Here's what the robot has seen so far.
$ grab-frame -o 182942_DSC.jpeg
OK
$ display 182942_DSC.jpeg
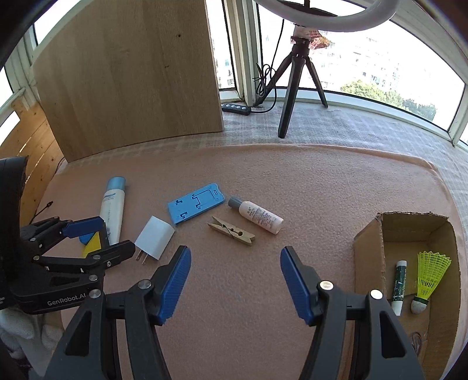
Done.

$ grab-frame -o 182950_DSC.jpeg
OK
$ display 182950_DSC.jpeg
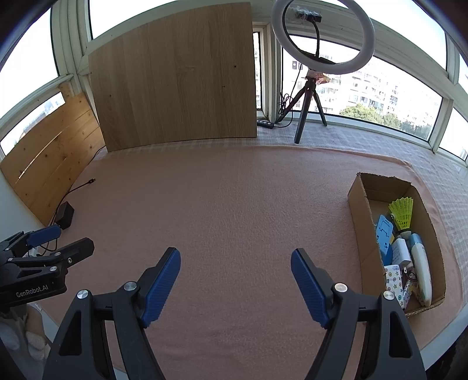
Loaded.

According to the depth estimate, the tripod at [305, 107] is 41.9 cm from the camera.
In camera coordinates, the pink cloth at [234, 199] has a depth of 34.6 cm.
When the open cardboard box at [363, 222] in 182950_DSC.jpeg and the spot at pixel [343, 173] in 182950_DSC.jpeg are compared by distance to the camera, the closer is the open cardboard box at [363, 222] in 182950_DSC.jpeg.
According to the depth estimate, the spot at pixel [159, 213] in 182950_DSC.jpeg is 33.8 cm from the camera.
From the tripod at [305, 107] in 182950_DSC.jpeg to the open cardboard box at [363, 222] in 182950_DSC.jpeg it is 34.1 cm.
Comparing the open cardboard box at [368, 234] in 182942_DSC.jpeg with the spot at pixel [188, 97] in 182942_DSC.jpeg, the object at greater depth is the spot at pixel [188, 97] in 182942_DSC.jpeg.
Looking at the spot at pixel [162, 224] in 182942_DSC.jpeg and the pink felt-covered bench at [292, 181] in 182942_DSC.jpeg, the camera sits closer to the spot at pixel [162, 224] in 182942_DSC.jpeg.
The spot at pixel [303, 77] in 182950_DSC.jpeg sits 44.4 cm from the camera.
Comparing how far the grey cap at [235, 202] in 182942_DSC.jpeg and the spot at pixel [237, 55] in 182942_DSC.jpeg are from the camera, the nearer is the grey cap at [235, 202] in 182942_DSC.jpeg.
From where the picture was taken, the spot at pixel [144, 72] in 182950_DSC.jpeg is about 37.5 cm away.
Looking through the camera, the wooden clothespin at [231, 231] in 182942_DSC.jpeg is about 21.1 cm away.
